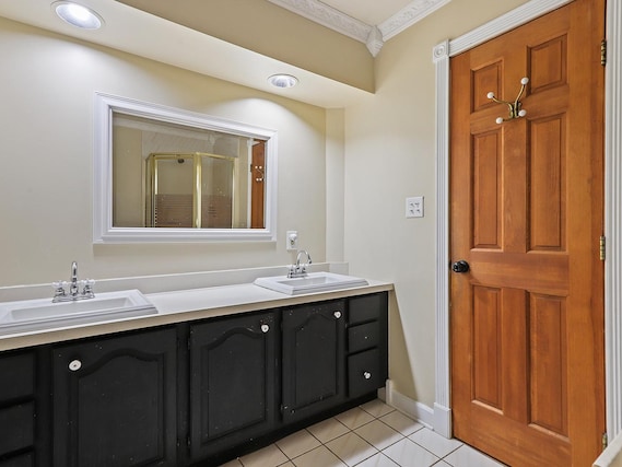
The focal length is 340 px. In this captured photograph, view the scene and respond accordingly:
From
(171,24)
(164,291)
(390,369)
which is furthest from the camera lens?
(390,369)

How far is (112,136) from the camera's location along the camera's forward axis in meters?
1.73

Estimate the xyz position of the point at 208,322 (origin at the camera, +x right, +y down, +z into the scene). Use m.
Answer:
(-0.47, 0.41, 1.52)

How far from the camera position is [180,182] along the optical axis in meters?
1.96

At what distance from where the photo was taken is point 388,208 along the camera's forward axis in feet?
7.33

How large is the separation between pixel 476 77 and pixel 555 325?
4.13 ft

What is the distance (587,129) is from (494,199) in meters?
0.45

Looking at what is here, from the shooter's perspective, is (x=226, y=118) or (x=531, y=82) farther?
(x=226, y=118)

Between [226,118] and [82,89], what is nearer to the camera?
[82,89]

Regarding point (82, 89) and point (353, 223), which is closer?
point (82, 89)

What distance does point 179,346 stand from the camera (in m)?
1.45

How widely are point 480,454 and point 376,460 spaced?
0.54 metres

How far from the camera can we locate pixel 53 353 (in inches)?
46.0

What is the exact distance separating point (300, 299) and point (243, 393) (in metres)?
0.54

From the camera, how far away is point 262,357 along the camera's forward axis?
1685 millimetres

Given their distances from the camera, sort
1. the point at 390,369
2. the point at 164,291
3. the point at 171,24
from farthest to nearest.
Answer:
the point at 390,369 > the point at 164,291 > the point at 171,24

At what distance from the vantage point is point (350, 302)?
2045 millimetres

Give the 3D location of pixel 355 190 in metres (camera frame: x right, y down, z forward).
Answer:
(0.32, -0.31, 2.48)

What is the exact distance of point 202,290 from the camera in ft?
6.35

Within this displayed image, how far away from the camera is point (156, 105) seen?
6.10 ft

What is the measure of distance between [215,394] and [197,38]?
1.73 meters

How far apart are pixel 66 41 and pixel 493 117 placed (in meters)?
2.15

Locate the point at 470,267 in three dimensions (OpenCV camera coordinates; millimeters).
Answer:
(838, 178, 1814)
